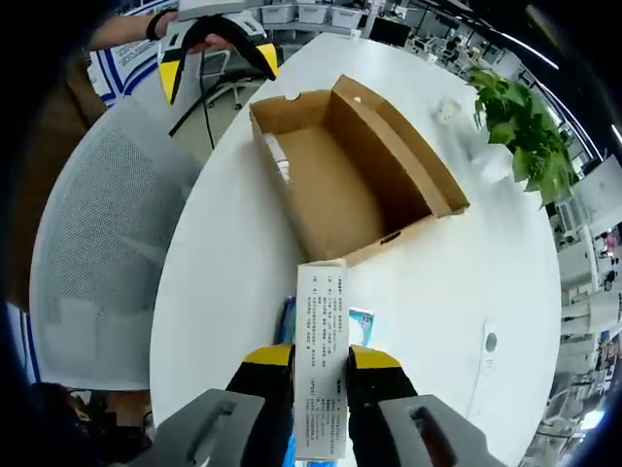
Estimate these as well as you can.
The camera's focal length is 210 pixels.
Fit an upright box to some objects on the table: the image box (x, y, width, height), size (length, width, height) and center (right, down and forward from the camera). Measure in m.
brown cardboard box: [250, 76, 218, 189]; [0.318, 0.305, 0.089]; [0.087, -0.134, 0.307] m

